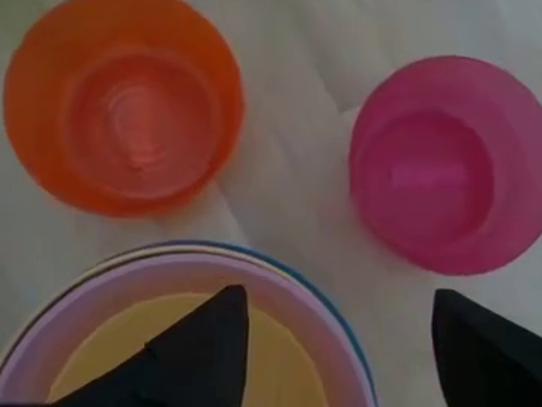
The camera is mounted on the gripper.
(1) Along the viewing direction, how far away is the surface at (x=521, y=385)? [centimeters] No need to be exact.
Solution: Close to 7 centimeters.
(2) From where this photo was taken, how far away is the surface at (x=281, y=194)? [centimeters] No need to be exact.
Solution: Maybe 29 centimeters.
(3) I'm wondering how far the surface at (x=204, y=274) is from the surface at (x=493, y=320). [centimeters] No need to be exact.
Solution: Approximately 14 centimeters.
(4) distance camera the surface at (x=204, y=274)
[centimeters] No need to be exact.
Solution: About 21 centimeters from the camera.
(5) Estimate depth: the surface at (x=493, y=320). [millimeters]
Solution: 84 millimeters.
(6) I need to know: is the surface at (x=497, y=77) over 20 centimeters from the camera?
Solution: Yes
